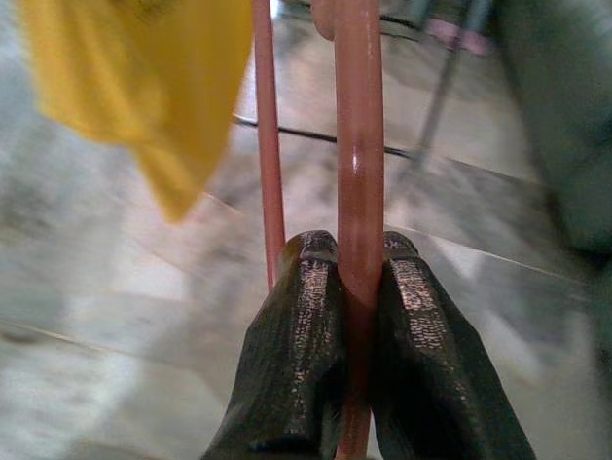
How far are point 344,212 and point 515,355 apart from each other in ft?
3.129

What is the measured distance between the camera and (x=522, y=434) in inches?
2.21

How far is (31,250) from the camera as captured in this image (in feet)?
2.883

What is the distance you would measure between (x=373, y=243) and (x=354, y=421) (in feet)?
0.107

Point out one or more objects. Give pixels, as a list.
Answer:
- pink plastic hanger (359,143)

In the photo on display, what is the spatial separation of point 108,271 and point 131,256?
0.056 metres

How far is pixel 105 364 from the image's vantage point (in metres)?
0.767

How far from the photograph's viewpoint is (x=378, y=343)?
6.8cm

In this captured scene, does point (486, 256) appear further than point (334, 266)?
Yes

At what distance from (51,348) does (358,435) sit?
0.891 metres

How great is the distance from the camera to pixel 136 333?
2.643 ft

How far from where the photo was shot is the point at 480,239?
1.020 m

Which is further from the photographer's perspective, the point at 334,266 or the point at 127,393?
the point at 127,393

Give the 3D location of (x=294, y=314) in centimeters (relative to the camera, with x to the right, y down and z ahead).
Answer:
(-0.2, 1.3, 6.3)

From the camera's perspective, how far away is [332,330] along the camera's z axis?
0.061 metres

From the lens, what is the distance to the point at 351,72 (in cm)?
7.2

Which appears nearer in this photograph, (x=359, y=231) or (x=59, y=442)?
(x=359, y=231)

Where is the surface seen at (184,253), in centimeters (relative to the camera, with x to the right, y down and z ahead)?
(-27.9, 5.4, 90.4)
